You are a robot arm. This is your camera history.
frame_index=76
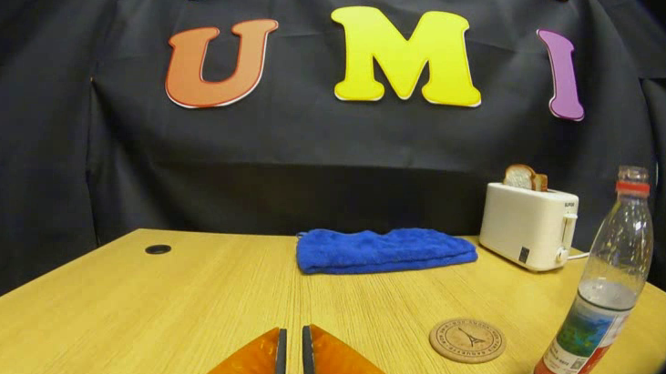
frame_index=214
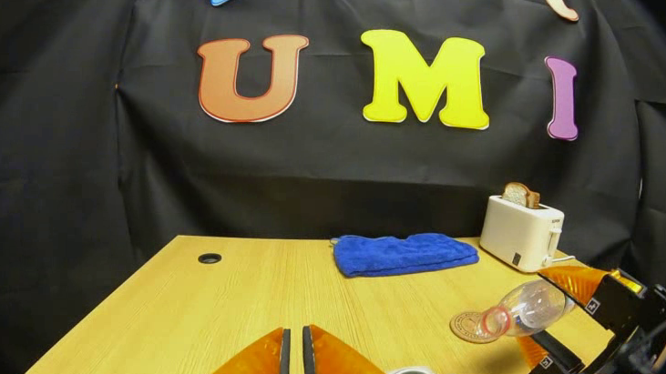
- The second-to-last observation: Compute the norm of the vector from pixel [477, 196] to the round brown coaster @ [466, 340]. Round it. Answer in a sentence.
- Taking depth into account, pixel [477, 196] and the round brown coaster @ [466, 340] are 44 centimeters apart.
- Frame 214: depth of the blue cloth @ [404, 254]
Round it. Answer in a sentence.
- The range from the camera to the blue cloth @ [404, 254] is 60 centimeters.
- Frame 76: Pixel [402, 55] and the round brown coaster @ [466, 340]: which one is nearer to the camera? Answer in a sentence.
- From the camera's viewpoint, the closer of pixel [402, 55] and the round brown coaster @ [466, 340] is the round brown coaster @ [466, 340].
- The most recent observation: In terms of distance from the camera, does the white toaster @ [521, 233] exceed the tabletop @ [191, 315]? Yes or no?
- Yes.
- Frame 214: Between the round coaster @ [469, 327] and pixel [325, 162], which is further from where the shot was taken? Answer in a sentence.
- Of pixel [325, 162] and the round coaster @ [469, 327], the one sitting further away is pixel [325, 162].
